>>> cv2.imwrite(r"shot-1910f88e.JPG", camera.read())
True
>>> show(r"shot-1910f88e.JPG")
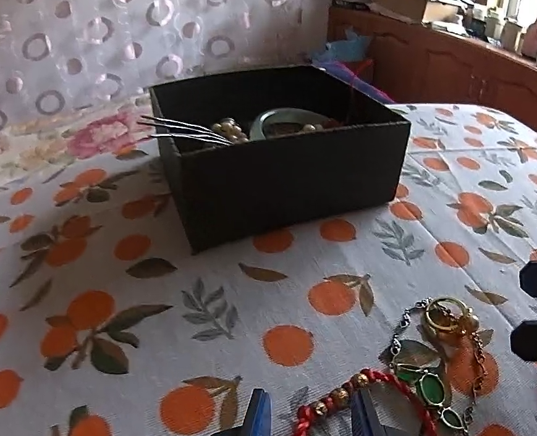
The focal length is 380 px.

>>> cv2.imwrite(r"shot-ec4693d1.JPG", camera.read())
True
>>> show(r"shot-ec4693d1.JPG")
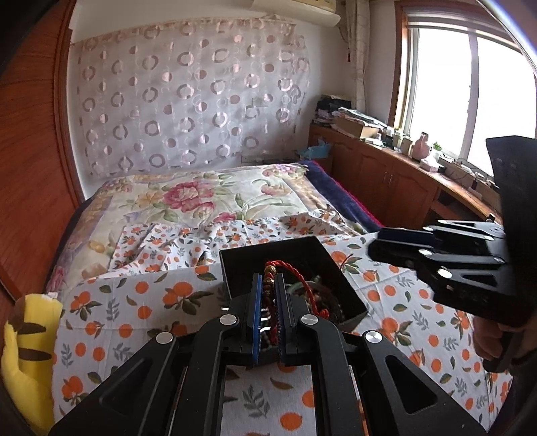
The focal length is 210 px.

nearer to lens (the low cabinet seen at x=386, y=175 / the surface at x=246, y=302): The surface at x=246, y=302.
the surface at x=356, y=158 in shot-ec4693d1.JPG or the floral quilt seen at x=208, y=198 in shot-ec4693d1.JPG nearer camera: The floral quilt seen at x=208, y=198 in shot-ec4693d1.JPG.
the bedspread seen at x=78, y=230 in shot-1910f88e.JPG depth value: 22.0 centimeters.
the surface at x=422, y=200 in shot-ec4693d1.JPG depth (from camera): 106.1 centimeters.
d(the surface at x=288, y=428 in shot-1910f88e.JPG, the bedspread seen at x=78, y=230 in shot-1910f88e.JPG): 17.6 centimeters.
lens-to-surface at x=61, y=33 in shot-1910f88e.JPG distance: 154.2 centimeters.
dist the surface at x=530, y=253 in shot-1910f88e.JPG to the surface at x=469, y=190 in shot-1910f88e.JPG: 7.0 centimeters.
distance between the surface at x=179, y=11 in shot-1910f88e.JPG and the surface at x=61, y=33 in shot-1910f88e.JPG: 60.4 centimeters.
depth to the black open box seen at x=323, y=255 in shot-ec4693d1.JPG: 25.3 centimeters.
